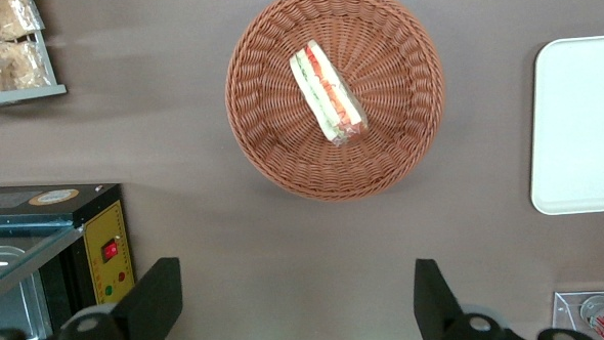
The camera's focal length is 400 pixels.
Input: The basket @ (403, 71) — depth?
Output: 564 millimetres
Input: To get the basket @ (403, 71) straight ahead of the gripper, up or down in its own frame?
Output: up
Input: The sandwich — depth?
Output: 490 millimetres
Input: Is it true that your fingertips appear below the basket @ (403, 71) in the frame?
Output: yes
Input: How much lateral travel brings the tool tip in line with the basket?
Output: 119 millimetres to the right
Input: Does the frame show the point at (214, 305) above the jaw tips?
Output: no
